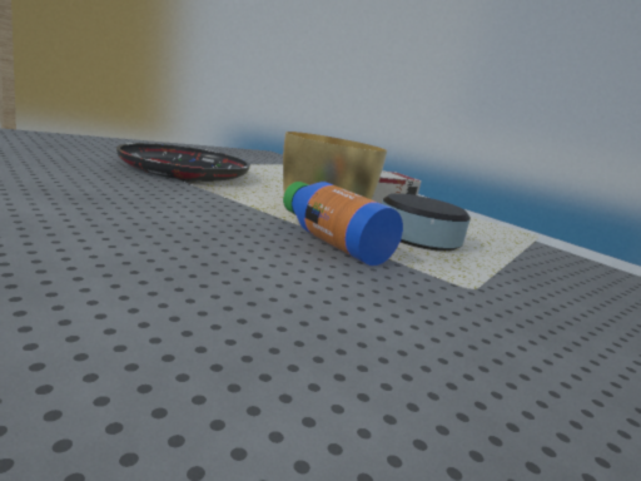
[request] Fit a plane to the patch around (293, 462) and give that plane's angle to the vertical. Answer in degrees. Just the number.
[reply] 90
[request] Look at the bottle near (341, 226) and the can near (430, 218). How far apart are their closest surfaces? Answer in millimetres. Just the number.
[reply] 45
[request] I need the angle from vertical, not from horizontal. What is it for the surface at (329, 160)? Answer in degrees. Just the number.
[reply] 4
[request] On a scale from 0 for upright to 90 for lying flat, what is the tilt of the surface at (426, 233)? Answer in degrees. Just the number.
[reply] 0
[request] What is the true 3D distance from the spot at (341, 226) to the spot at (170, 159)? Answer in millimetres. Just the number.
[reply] 345
